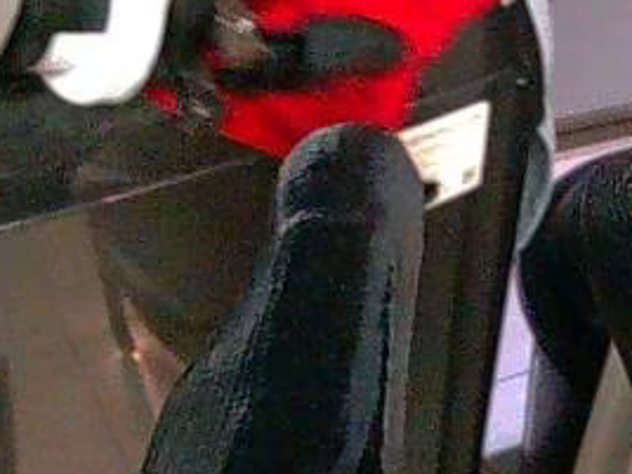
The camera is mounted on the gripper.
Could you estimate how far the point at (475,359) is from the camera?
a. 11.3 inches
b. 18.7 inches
b.

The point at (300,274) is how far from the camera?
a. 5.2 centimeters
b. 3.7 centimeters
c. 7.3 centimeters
c.

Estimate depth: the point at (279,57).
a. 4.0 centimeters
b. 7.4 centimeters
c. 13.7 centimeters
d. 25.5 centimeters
d.

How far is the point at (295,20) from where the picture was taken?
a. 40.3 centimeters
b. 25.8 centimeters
b.

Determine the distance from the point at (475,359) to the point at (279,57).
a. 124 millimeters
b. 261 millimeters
b.

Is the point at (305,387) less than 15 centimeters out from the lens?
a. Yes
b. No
a.

